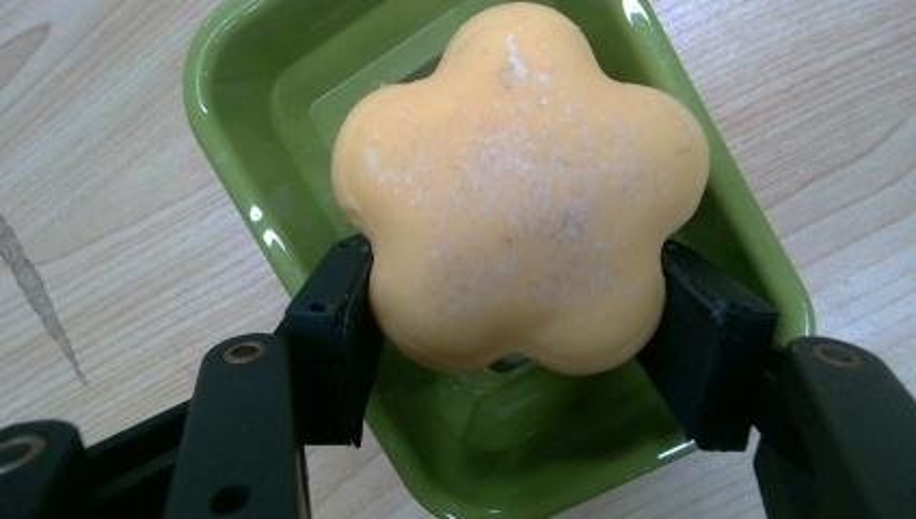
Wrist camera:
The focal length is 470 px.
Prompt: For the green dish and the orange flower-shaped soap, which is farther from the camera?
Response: green dish

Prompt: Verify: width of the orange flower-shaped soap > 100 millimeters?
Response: no

